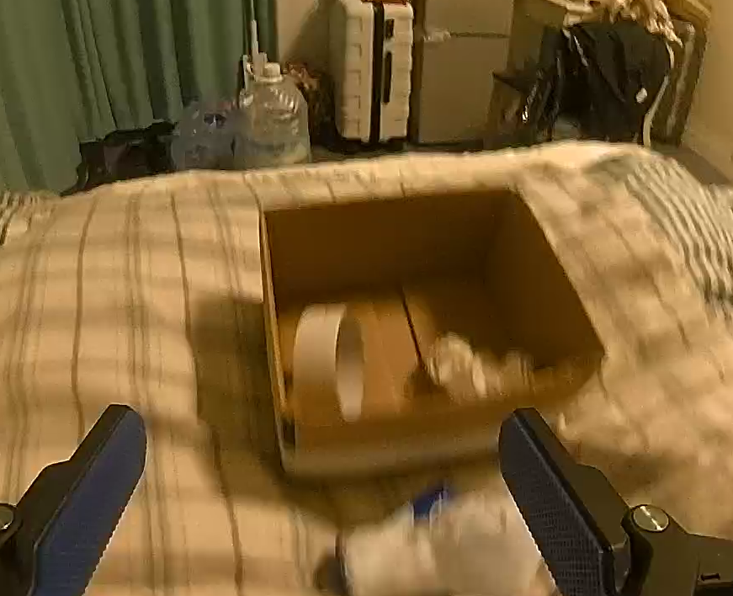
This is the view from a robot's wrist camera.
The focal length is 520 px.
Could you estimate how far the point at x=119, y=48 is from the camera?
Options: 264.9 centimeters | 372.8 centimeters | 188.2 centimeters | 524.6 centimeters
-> 188.2 centimeters
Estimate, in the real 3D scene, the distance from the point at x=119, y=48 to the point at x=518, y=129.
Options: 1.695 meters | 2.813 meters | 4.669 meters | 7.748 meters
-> 1.695 meters
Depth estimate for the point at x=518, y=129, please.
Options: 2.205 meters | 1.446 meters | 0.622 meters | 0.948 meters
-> 1.446 meters
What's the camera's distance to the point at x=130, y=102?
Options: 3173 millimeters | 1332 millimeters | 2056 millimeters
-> 2056 millimeters
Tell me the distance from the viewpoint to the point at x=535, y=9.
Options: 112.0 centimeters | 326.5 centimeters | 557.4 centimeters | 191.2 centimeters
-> 191.2 centimeters
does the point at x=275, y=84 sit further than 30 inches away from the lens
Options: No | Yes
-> Yes
